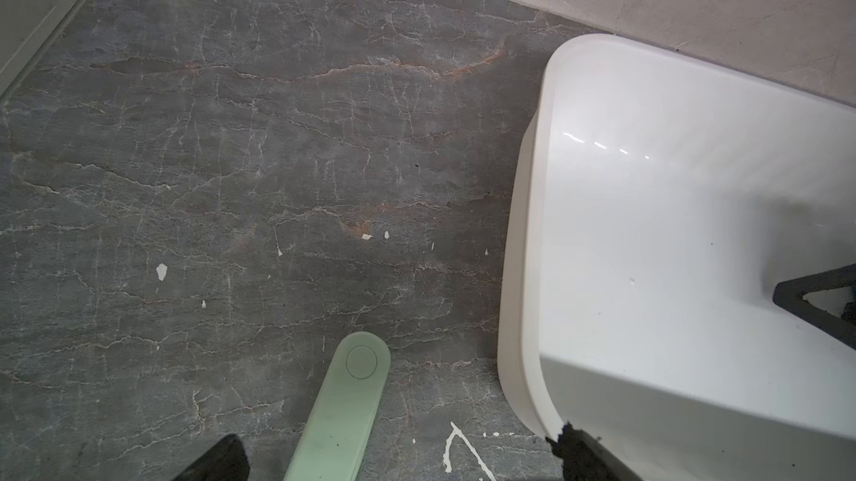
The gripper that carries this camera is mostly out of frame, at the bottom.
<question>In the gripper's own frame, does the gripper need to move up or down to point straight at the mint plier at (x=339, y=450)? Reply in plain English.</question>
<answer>The gripper should go down.</answer>
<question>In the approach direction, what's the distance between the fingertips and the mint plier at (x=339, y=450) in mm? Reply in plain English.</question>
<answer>The mint plier at (x=339, y=450) is 45 millimetres ahead.</answer>
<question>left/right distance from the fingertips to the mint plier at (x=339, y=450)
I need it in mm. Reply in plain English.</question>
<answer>33 millimetres left, roughly.</answer>
